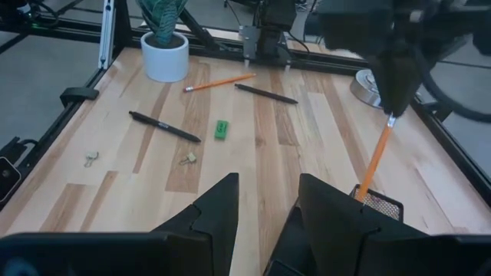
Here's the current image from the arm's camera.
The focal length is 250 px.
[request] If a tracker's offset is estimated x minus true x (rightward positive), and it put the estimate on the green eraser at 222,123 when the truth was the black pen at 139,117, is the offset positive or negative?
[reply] Positive.
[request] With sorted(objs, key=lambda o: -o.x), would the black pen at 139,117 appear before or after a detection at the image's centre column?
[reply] After.
